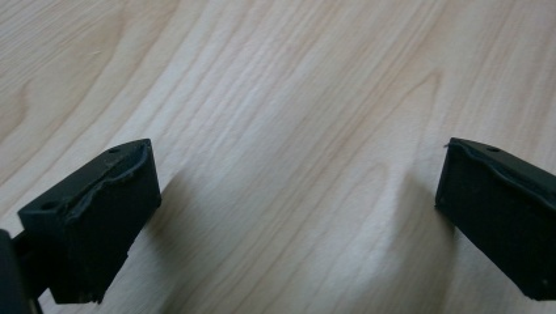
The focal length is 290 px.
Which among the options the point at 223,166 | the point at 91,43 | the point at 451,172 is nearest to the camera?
the point at 451,172

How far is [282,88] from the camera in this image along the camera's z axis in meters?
0.11

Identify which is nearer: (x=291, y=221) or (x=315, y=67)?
(x=291, y=221)

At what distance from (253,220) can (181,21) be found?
0.10m

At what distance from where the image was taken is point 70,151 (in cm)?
10.2

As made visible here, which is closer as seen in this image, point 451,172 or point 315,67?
point 451,172

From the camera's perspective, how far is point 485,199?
2.69 inches

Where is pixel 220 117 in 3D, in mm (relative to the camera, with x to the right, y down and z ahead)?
(-22, -15, 108)

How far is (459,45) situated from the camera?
4.80 inches

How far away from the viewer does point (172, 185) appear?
9.8 centimetres

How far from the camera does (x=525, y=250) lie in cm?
6.0

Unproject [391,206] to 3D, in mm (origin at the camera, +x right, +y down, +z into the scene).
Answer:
(38, 16, 95)

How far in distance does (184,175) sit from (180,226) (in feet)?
0.06

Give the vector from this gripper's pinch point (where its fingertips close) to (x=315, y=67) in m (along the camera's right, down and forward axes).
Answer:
(0.005, -0.039, 0.005)

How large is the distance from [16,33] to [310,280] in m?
0.16

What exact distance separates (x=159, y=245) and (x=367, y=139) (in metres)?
0.08

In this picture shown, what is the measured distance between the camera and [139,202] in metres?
0.07

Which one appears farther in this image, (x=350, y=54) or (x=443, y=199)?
(x=350, y=54)

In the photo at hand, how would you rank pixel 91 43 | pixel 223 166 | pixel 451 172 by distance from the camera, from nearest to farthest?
1. pixel 451 172
2. pixel 223 166
3. pixel 91 43

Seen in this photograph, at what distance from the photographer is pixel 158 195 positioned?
0.297ft

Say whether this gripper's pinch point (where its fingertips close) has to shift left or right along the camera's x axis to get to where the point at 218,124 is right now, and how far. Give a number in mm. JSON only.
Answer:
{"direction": "left", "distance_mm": 32}

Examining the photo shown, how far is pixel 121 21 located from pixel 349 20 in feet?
0.34

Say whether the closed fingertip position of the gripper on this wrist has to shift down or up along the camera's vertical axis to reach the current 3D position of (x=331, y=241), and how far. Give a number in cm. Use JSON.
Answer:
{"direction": "down", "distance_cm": 2.5}

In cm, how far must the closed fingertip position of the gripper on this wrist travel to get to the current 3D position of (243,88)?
3.8

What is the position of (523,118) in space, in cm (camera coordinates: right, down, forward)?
(9.4, -1.5, 10.8)

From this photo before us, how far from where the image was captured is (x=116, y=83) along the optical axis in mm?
114

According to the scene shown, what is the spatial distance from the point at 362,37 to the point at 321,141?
5.5 centimetres
